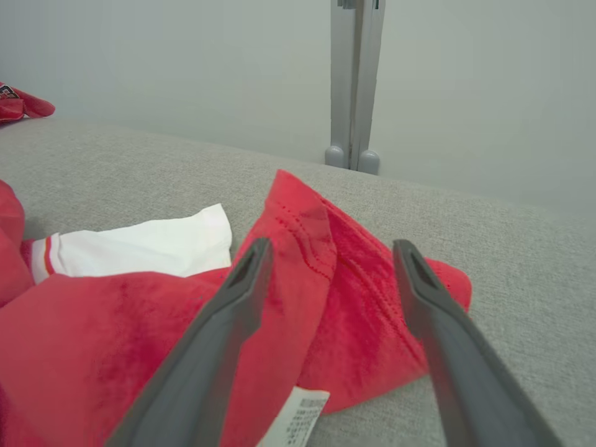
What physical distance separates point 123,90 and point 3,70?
16.51 inches

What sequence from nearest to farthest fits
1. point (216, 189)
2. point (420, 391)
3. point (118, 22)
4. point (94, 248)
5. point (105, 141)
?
point (420, 391)
point (94, 248)
point (216, 189)
point (105, 141)
point (118, 22)

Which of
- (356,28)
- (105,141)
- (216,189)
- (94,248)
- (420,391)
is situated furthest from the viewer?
(356,28)

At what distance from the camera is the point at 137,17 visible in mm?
582

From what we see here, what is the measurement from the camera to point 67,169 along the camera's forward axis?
1.032 ft

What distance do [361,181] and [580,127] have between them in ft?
1.30

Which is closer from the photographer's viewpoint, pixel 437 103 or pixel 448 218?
pixel 448 218

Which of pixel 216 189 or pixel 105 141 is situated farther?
pixel 105 141

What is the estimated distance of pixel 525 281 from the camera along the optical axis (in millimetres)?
186

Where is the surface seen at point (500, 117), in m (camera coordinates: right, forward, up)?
(0.318, 0.452, 0.168)

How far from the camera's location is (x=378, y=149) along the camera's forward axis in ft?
1.87

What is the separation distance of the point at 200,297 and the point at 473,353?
10.0cm

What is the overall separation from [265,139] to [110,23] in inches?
14.78

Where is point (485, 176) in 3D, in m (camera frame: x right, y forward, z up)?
(0.335, 0.520, 0.084)

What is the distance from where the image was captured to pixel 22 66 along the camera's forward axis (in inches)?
31.04

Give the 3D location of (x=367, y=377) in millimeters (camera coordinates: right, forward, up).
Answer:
(31, 135, -69)

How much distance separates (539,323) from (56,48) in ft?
3.24

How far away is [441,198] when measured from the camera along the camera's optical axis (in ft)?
0.87

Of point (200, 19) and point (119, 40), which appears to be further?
point (119, 40)

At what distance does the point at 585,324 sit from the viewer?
6.32 inches

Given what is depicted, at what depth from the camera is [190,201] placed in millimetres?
261

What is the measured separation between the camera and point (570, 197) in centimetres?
48.2

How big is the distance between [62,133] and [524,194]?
0.71 metres
